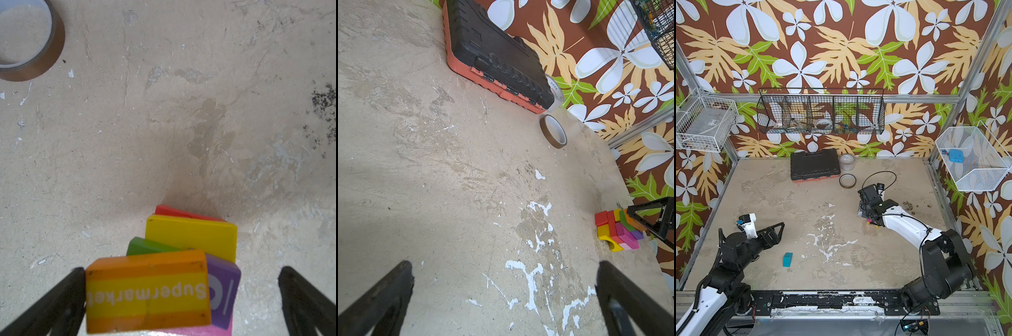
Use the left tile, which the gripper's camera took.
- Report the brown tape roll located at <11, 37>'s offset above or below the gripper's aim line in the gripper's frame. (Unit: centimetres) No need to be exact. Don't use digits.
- Up: eleven centimetres
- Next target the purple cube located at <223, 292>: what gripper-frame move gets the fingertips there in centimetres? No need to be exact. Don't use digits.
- Right: two centimetres, down: one centimetre, forward: zero centimetres
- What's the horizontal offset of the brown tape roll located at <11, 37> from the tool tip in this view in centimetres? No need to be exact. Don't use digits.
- Left: eighteen centimetres
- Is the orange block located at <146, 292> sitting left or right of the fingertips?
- Left
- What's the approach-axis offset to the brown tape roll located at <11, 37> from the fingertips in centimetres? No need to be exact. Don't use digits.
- Eighteen centimetres
